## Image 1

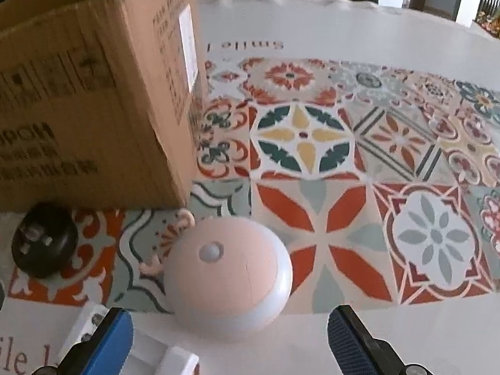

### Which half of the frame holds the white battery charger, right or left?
left

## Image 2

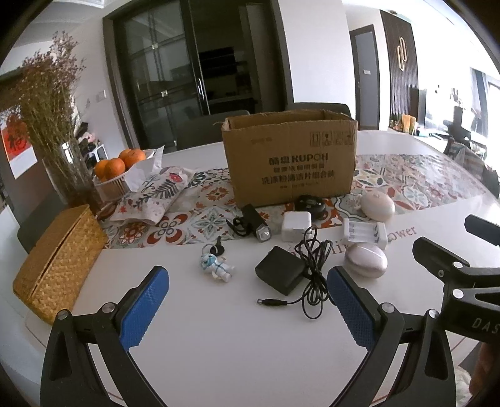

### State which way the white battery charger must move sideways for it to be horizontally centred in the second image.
left

